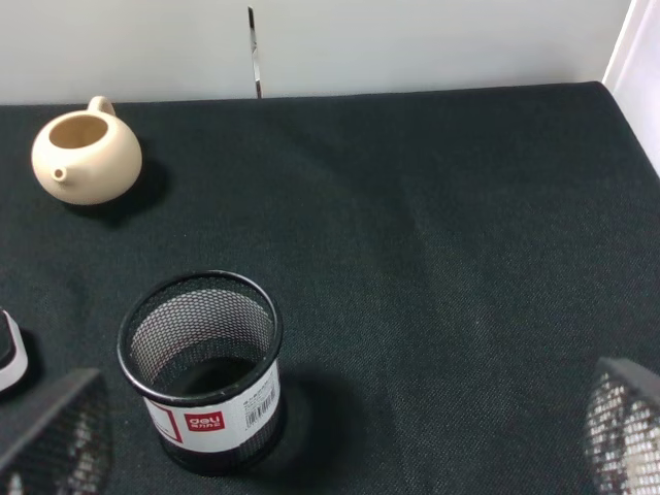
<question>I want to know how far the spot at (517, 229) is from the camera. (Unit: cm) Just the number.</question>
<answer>52.5</answer>
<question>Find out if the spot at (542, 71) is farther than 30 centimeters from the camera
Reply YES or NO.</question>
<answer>YES.</answer>
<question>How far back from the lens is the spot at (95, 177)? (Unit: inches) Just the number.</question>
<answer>20.1</answer>
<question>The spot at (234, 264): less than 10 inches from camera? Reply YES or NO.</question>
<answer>NO.</answer>
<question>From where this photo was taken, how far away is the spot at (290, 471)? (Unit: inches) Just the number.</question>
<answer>15.1</answer>
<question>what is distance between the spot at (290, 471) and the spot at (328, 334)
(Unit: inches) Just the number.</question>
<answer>4.1</answer>
